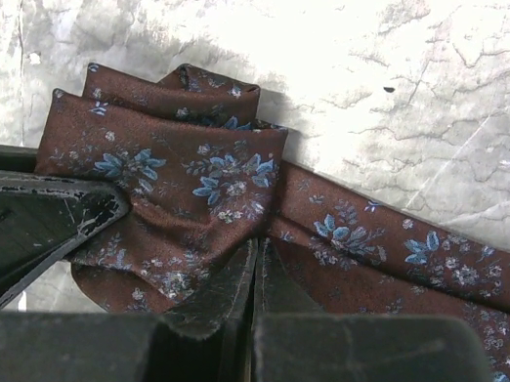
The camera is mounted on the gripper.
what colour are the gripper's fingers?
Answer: the gripper's fingers are black.
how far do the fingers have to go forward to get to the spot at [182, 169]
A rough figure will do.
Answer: Something like 11 mm.
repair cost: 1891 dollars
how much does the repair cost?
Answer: 1891 dollars
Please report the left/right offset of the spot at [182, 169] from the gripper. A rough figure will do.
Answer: 25 mm left, roughly.
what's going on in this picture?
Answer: a black gripper is up against a folded piece of dark brown floral fabric lying on a pale, mottled surface.
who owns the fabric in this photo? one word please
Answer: unknown
